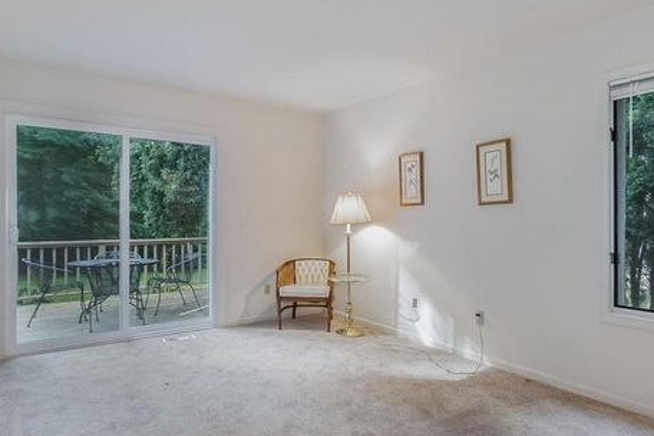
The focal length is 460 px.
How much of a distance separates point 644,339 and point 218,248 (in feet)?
12.0

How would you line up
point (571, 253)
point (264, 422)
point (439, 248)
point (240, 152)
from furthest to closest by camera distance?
point (240, 152) > point (439, 248) > point (571, 253) > point (264, 422)

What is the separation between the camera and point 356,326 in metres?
4.80

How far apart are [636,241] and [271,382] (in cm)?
249

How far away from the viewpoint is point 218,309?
15.5 feet

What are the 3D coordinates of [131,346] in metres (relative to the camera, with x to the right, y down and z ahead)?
(-1.73, 1.14, 3.99)

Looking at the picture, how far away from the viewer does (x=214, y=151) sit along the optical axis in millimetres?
4745

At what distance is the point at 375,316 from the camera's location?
4718 millimetres

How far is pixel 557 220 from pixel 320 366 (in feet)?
6.54

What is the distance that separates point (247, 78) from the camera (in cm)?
412

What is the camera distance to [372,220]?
188 inches

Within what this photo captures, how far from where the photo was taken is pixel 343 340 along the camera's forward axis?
13.7ft

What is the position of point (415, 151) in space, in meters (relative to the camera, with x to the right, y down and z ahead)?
(0.82, -0.61, 4.26)

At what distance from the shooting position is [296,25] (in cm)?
300

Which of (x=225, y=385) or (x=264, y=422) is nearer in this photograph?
(x=264, y=422)

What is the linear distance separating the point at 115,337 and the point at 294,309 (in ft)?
5.94

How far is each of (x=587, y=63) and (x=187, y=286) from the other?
3.95 metres

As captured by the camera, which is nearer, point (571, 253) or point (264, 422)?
point (264, 422)

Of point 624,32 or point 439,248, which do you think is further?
point 439,248

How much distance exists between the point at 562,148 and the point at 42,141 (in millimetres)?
4101

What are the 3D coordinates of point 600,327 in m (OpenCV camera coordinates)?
(1.72, 0.70, 2.86)

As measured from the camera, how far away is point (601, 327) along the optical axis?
285 cm

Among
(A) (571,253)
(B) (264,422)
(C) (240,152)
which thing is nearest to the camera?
(B) (264,422)
